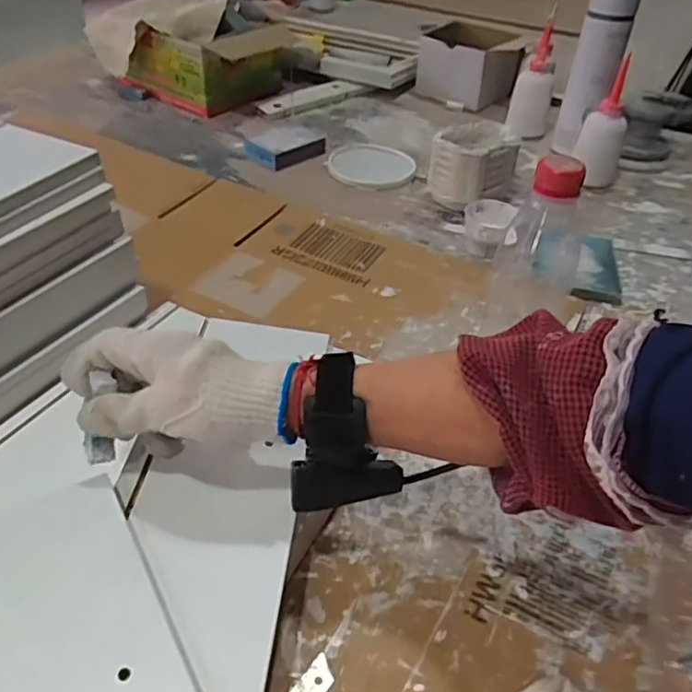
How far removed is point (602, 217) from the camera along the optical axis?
83.0cm

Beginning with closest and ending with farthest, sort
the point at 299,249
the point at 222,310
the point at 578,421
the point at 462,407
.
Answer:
1. the point at 578,421
2. the point at 462,407
3. the point at 222,310
4. the point at 299,249

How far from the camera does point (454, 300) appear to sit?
0.666 metres

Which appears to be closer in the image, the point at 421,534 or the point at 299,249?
the point at 421,534

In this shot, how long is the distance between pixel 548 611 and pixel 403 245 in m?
0.457

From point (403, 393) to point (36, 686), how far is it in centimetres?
23.7

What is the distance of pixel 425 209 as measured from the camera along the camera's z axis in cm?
83.3

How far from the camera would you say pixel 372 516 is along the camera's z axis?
463 millimetres

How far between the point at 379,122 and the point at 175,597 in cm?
89.3

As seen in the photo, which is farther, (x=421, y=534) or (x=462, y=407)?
(x=421, y=534)

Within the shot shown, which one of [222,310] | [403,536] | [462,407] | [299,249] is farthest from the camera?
[299,249]

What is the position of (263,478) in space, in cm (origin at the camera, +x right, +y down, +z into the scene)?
(-5.6, 9.0, 42.4)

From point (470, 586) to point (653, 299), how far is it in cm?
43.7

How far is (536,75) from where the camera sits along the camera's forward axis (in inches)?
38.51

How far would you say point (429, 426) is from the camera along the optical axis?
348 millimetres

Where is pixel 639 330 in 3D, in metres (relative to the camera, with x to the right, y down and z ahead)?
(0.142, -0.008, 0.303)

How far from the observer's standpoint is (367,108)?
1.082 metres

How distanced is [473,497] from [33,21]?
76.05 inches

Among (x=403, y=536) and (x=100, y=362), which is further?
(x=403, y=536)

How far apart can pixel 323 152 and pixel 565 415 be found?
0.712 m

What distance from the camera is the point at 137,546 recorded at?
368 mm

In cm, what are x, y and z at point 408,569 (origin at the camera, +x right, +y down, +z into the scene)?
(4.3, 15.5, 43.1)

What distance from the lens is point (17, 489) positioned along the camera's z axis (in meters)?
0.404
